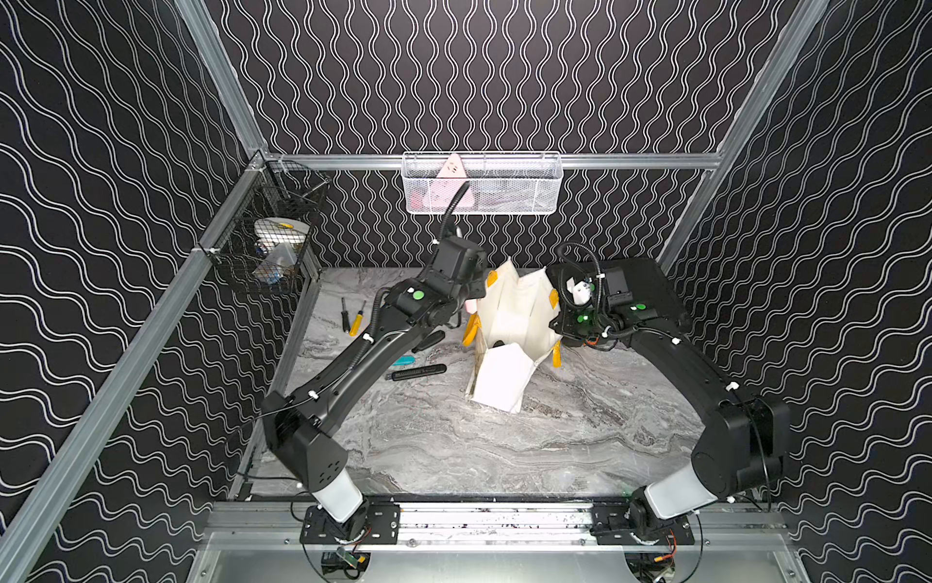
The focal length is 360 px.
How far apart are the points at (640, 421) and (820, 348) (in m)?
0.384
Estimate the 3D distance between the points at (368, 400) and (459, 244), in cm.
56.9
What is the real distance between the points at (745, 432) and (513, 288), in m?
0.590
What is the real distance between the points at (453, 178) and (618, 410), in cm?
72.5
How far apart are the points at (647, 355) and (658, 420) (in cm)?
43.8
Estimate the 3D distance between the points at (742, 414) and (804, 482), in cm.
44.3
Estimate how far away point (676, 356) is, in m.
0.530
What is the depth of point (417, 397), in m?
0.943
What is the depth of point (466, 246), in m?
0.557
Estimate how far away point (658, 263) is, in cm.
123.1
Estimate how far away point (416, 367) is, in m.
0.999
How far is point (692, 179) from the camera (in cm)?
100.5
